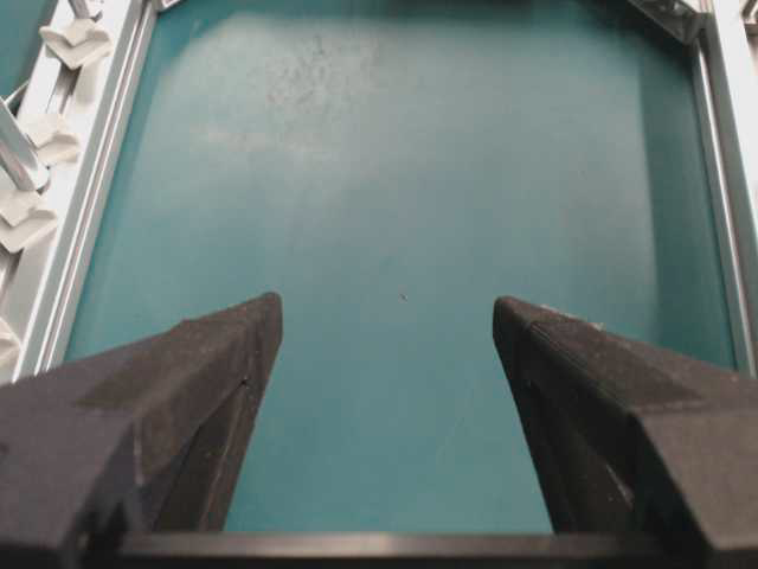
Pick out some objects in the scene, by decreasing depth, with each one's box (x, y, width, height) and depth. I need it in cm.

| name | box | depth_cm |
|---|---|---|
| beige plastic clip | [40, 18, 73, 52] | 28.9 |
| beige plastic clip | [21, 113, 60, 54] | 26.7 |

